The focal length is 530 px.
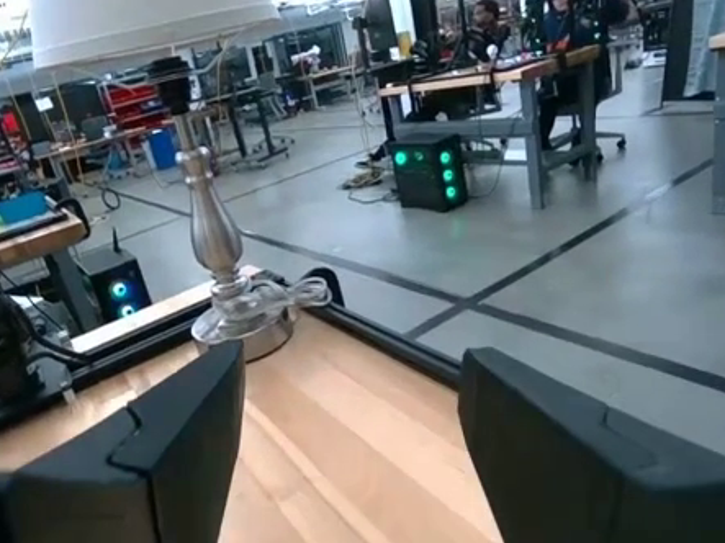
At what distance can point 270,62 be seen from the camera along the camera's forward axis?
599.4cm

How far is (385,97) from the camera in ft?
12.97

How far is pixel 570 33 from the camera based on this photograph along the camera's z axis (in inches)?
134.22

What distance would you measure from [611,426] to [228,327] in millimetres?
584

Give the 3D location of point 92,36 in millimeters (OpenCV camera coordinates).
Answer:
(-243, -212, 454)

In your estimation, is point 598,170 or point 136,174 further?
point 136,174

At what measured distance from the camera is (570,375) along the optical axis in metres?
1.85

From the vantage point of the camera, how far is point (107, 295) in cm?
232.4

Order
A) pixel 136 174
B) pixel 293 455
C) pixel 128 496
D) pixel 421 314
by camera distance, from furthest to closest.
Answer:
pixel 136 174 > pixel 421 314 > pixel 293 455 > pixel 128 496

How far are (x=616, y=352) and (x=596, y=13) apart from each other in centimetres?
251.5

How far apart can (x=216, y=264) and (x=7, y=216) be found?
173.1 cm

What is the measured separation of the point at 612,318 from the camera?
2.12m

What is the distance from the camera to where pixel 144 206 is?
512.6cm

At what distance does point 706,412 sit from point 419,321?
1076 mm

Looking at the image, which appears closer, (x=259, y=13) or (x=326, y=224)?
(x=259, y=13)

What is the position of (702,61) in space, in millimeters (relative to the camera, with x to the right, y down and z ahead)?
(2630, -1637, 4416)

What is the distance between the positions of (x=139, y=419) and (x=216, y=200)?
22.46 inches

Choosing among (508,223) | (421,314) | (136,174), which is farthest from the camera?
(136,174)

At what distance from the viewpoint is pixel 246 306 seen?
24.82 inches

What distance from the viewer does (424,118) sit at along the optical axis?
13.124 ft

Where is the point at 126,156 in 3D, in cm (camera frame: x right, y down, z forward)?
(-279.5, -137.0, 603.2)

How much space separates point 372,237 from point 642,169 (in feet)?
5.96

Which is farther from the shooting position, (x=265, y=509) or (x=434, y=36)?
(x=434, y=36)
